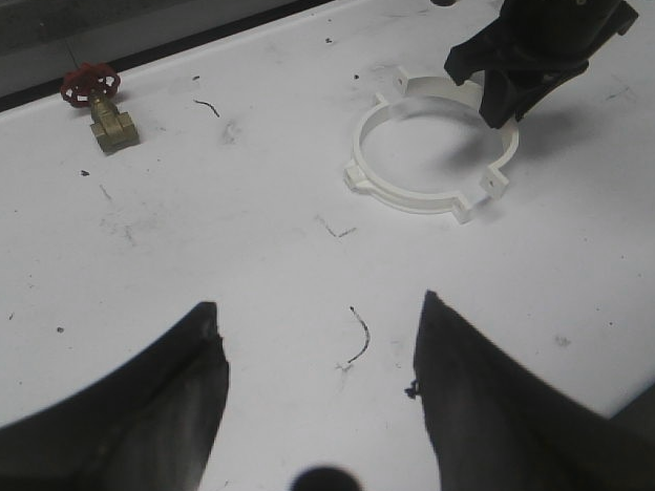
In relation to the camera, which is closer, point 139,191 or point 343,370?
point 343,370

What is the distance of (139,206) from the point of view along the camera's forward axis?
16.58 inches

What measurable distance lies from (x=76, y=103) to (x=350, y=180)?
0.849 feet

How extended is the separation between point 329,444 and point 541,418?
0.273 metres

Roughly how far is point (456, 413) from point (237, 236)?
32.7cm

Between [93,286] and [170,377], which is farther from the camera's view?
[93,286]

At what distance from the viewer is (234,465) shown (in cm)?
31.9

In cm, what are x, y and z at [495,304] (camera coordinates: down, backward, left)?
(4.3, -38.0, -12.3)

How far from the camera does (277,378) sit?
348mm

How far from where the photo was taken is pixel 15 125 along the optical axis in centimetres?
46.5

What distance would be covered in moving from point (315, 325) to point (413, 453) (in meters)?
0.103

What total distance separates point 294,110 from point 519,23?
0.216 metres

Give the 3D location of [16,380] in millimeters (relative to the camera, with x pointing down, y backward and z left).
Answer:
(88, -344, 204)

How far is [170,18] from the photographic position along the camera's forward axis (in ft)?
1.649

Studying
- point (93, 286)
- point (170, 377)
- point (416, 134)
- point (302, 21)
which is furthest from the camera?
point (302, 21)

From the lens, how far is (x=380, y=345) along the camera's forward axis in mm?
362

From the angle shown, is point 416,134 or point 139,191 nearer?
point 139,191

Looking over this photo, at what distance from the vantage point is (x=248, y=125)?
47.3 cm

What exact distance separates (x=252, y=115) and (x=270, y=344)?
0.227 metres

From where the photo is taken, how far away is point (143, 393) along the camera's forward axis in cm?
7.8

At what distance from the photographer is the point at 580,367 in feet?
1.164

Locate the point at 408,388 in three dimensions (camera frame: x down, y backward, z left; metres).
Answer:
(0.094, -0.345, -0.054)

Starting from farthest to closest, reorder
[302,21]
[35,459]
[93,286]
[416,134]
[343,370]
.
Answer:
[302,21]
[416,134]
[93,286]
[343,370]
[35,459]
